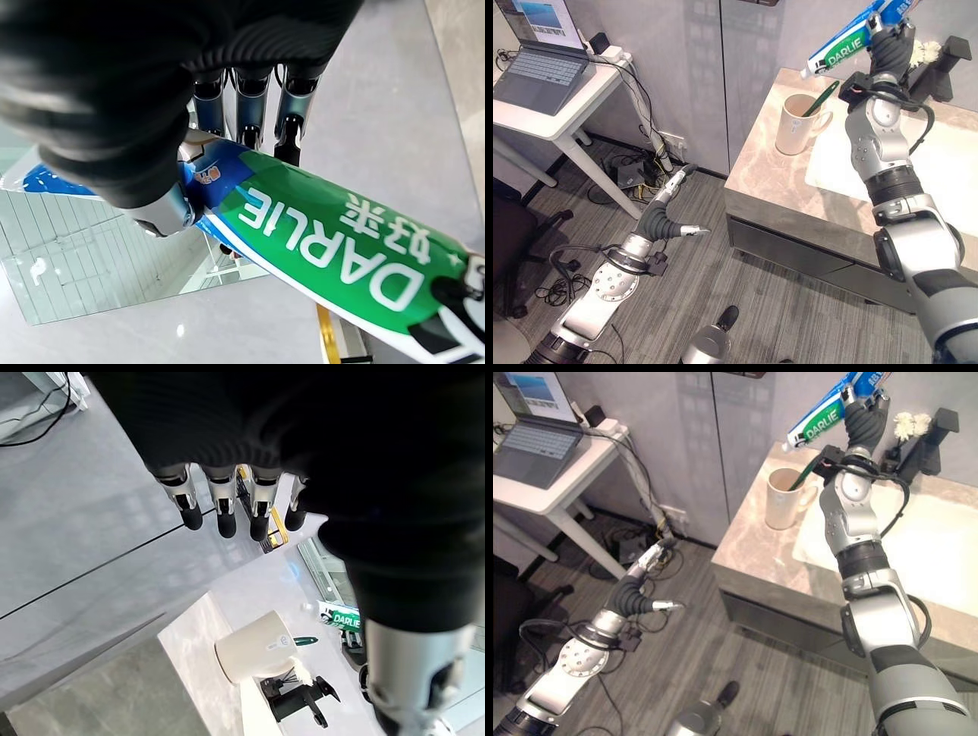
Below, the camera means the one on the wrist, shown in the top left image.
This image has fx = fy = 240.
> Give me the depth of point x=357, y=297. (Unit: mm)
85 mm
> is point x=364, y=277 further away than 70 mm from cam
yes
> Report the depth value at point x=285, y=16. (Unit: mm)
69 mm
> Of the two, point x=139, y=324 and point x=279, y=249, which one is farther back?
point x=139, y=324
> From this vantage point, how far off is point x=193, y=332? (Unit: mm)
473 mm
